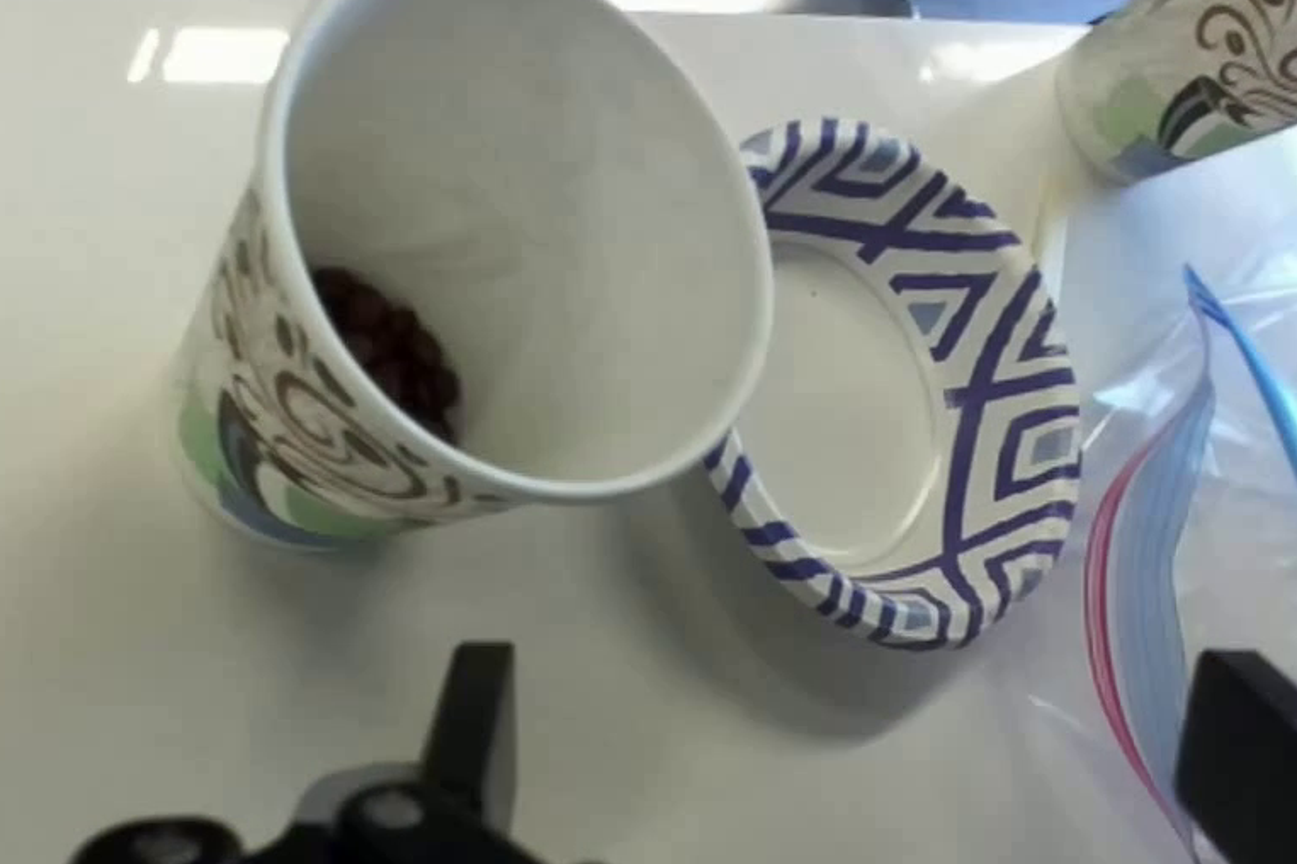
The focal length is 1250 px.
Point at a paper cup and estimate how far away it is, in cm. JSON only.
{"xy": [493, 153], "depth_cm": 23.5}
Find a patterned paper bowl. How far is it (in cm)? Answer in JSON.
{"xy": [894, 468], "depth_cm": 38.6}
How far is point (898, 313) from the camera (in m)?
0.40
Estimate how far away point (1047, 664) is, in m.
0.41
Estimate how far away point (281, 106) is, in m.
0.16
